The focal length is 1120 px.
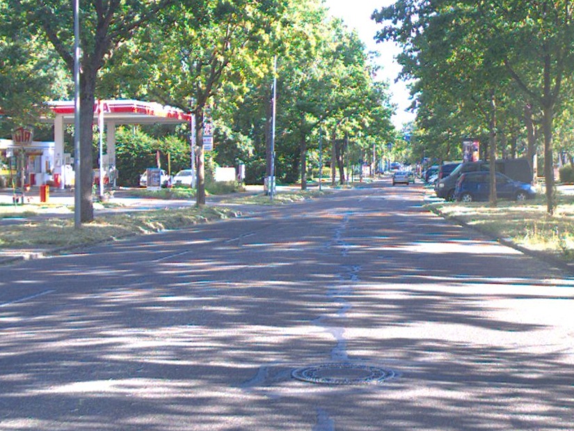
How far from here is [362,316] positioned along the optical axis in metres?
11.7

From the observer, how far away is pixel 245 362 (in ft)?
29.7

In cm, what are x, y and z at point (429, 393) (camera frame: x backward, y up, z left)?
(-782, -118, -99)

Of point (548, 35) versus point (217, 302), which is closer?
point (217, 302)

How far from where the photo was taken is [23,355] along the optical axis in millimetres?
9770

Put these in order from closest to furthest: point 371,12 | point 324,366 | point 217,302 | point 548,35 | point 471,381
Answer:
1. point 471,381
2. point 324,366
3. point 217,302
4. point 548,35
5. point 371,12

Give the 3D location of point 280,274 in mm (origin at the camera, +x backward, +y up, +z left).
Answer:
(-16414, -817, 90)

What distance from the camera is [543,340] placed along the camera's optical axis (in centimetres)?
1019

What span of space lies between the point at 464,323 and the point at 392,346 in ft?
5.61

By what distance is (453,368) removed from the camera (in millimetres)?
8694

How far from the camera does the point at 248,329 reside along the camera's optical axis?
35.5 feet

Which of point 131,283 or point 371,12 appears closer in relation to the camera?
point 131,283

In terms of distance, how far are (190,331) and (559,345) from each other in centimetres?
344

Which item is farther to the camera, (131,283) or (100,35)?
(100,35)

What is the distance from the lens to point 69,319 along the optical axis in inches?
482

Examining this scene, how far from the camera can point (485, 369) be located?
872 centimetres

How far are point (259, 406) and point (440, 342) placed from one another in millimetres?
3092

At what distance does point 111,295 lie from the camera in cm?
1472

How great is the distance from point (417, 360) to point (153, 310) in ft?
14.1

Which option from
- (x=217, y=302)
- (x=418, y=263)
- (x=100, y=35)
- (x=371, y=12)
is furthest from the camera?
(x=371, y=12)

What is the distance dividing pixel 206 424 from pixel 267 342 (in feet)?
10.3

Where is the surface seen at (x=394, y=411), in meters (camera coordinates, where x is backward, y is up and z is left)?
(-7.24, -1.20, -0.69)

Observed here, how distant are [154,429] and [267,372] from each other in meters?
1.82
